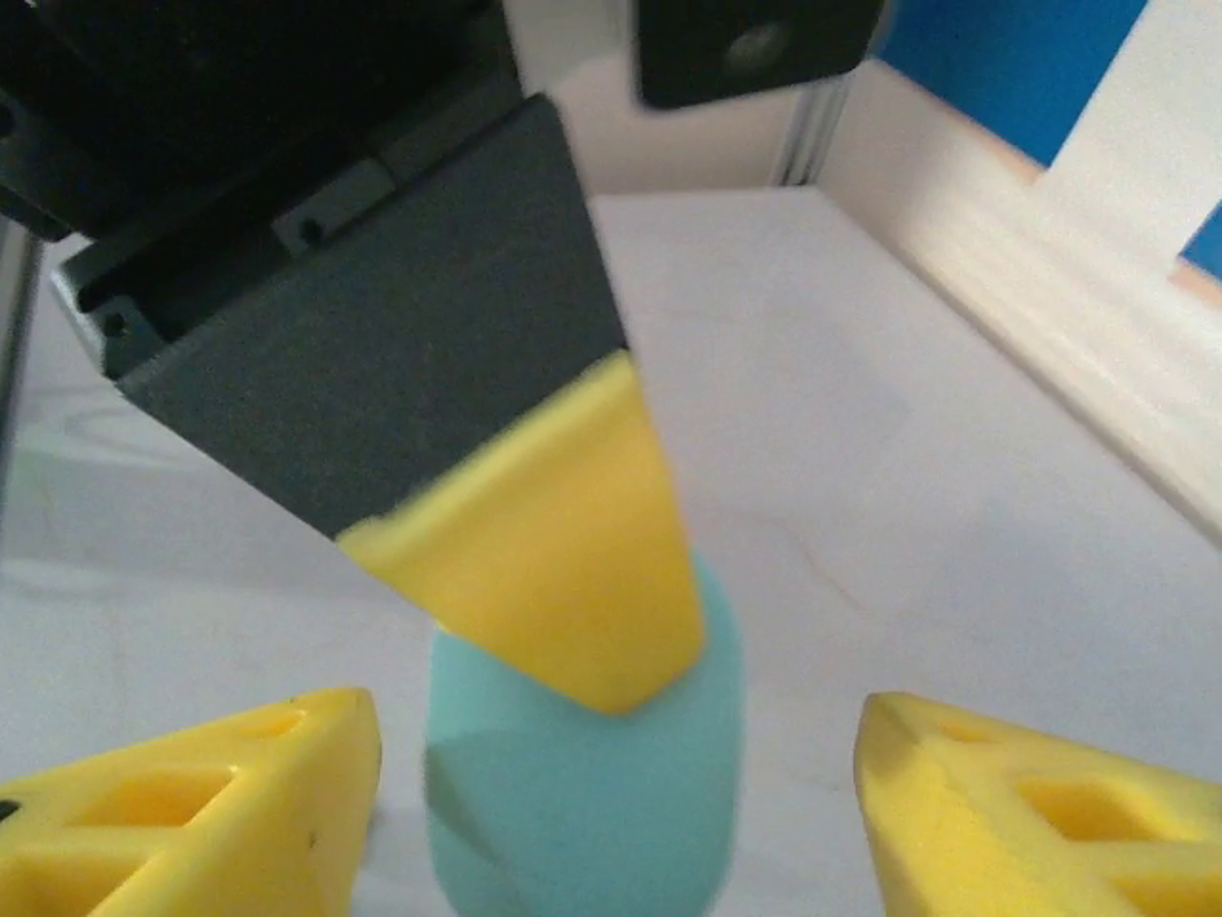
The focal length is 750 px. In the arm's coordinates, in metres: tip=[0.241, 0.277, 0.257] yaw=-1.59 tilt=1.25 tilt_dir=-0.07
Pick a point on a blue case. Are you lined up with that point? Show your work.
Blue case: at (575, 812)
Going straight down, the gripper lands at: (618, 727)
Gap right in the picture ≈ -0.005 m
Gap up in the picture ≈ -0.010 m
Picture right, in the arm's axes = (cos(yaw), sin(yaw)) = (cos(-1.59), sin(-1.59)) = (-0.019, -1.000)
Picture up, in the arm's axes = (-sin(yaw), cos(yaw)) = (1.000, -0.019)
Move = gap right * picture right + gap up * picture up = -0.005 * (-0.019, -1.000) + (-0.010) * (1.000, -0.019) = (-0.010, 0.005) m
Target = tip + move = (0.241, 0.277) + (-0.010, 0.005) = (0.231, 0.282) m
Length of the move = sqrt((-0.010)^2 + 0.005^2) = 0.011 m
Lined up (within 0.02 m)? 0.011 < 0.02, so yes
